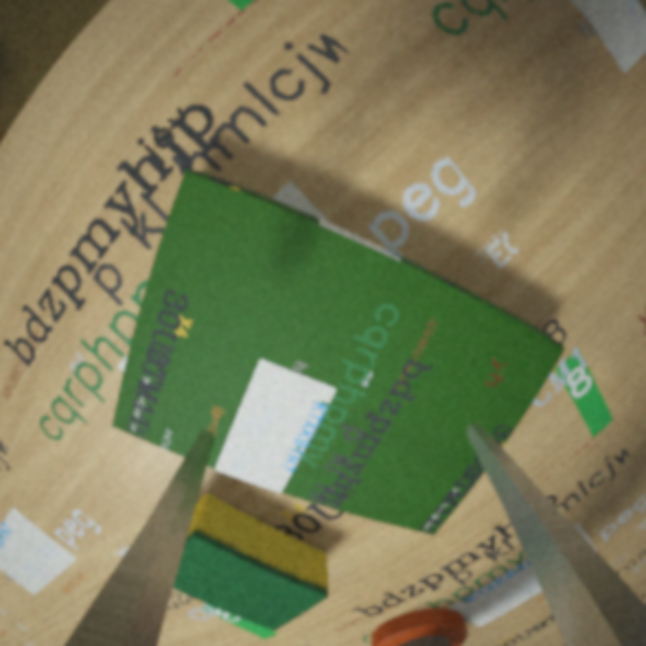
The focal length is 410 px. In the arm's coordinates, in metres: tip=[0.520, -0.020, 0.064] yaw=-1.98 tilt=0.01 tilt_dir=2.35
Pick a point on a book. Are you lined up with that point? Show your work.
Book: pixel (320, 360)
Where the gripper would land: (334, 361)
Error right in the picture ≈ -0.006 m
Error up in the picture ≈ 0.001 m
Picture right, in the arm's axes = (cos(yaw), sin(yaw)) = (cos(-1.98), sin(-1.98)) = (-0.398, -0.917)
Picture up, in the arm's axes = (-sin(yaw), cos(yaw)) = (0.917, -0.398)
Move = error right * picture right + error up * picture up = -0.006 * (-0.398, -0.917) + 0.001 * (0.917, -0.398) = (0.003, 0.005) m
New position = tip + move = (0.520, -0.020) + (0.003, 0.005) = (0.523, -0.015) m
Length of the move = sqrt(0.003^2 + 0.005^2) = 0.006 m
Lined up (within 0.02 m)? 0.006 < 0.02, so yes
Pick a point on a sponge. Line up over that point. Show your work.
Sponge: pixel (250, 568)
Where the gripper would land: (334, 361)
Error right in the picture ≈ -0.047 m
Error up in the picture ≈ -0.128 m
Picture right, in the arm's axes = (cos(yaw), sin(yaw)) = (cos(-1.98), sin(-1.98)) = (-0.398, -0.917)
Picture up, in the arm's axes = (-sin(yaw), cos(yaw)) = (0.917, -0.398)
Move = error right * picture right + error up * picture up = -0.047 * (-0.398, -0.917) + (-0.128) * (0.917, -0.398) = (-0.099, 0.094) m
New position = tip + move = (0.520, -0.020) + (-0.099, 0.094) = (0.421, 0.074) m
Length of the move = sqrt((-0.099)^2 + 0.094^2) = 0.137 m
Lined up already (within 0.02 m)? 0.137 >= 0.02, so no
